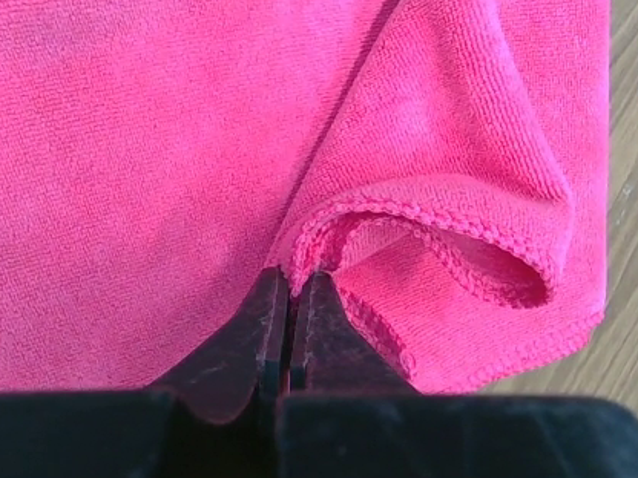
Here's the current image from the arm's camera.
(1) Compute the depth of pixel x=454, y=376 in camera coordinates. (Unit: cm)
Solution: 18.5 cm or so.
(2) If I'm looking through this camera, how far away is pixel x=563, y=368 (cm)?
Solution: 24.5 cm.
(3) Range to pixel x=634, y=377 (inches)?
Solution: Looks like 10.4 in.
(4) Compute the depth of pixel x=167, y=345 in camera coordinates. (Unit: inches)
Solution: The camera is 6.8 in from pixel x=167, y=345.
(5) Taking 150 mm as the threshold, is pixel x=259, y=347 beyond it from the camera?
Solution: No
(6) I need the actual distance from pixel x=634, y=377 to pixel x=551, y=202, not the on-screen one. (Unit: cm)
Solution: Somewhere around 15.3 cm.
